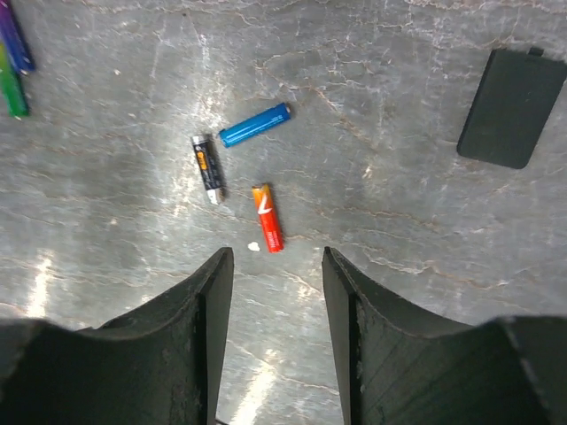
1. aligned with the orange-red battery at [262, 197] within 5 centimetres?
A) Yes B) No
A)
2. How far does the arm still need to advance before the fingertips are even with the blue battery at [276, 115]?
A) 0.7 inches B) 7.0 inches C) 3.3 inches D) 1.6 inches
C)
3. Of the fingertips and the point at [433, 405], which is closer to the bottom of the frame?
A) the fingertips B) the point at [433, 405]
B)
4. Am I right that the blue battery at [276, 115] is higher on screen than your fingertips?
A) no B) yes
B)
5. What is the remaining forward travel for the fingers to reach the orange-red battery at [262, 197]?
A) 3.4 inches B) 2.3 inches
B)
